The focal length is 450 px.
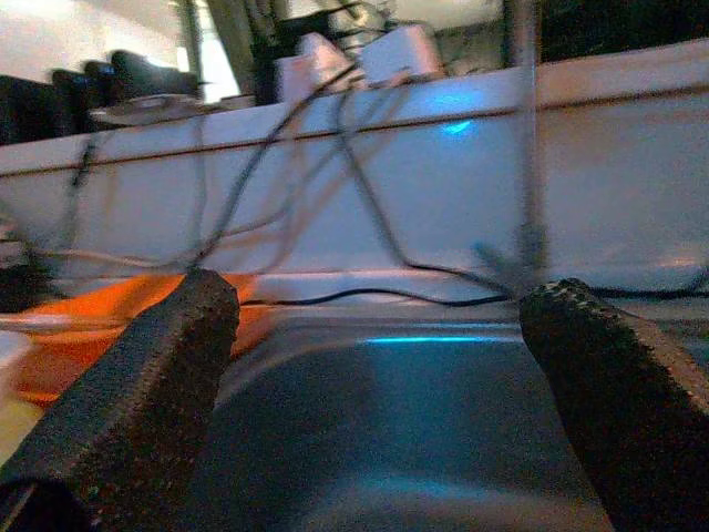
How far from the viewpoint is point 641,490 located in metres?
0.07

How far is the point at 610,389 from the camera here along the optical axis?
0.07 meters

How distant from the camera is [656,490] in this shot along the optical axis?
64 mm

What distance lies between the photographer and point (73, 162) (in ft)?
1.96

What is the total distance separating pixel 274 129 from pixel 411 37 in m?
0.17

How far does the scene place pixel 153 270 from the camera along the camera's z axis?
0.59 metres

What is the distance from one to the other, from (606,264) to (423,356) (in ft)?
0.68

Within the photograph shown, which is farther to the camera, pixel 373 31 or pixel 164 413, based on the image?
pixel 373 31

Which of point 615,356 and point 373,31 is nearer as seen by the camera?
point 615,356

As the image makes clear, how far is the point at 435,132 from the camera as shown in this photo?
45.7 cm

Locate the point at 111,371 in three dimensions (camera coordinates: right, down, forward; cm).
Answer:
(-3.5, 1.6, 6.4)

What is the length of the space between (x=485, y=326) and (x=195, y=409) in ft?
1.22

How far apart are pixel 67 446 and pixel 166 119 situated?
546 mm

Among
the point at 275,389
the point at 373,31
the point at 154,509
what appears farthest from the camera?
the point at 373,31

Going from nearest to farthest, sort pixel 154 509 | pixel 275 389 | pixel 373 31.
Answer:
pixel 154 509 → pixel 275 389 → pixel 373 31

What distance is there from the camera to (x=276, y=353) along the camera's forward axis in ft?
1.35

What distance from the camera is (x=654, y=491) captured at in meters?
0.07

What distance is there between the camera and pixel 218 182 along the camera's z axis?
537 millimetres

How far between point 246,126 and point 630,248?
0.42 meters

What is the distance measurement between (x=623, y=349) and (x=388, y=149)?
16.68 inches

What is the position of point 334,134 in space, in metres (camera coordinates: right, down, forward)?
(-0.020, -0.138, 0.483)

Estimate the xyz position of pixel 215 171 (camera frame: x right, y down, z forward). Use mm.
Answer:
(-165, -109, 536)

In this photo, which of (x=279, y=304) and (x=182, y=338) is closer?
(x=182, y=338)
